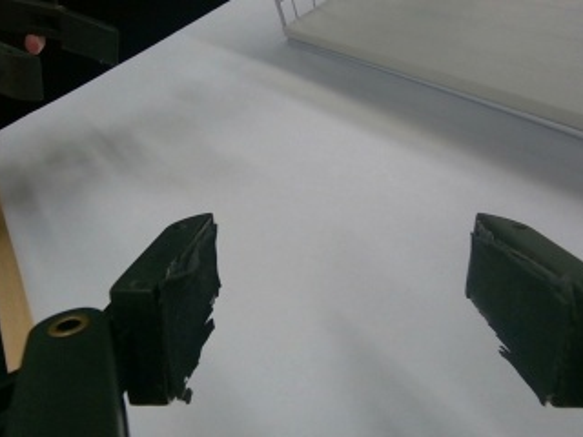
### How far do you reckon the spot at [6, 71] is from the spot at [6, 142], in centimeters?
27.1

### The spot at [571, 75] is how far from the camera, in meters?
0.225

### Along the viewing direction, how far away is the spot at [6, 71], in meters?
0.197

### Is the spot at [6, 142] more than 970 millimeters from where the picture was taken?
no

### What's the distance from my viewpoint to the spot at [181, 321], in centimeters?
7.6

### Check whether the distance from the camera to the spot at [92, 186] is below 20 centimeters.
no

